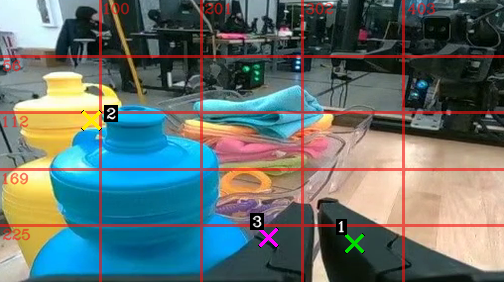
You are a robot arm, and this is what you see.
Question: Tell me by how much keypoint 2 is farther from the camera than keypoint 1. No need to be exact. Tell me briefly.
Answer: That's about 0.14 meters.

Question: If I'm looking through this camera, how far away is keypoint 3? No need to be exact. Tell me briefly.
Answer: I'd estimate 0.07 meters.

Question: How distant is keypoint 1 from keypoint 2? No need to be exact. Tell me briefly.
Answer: 0.18 meters or so.

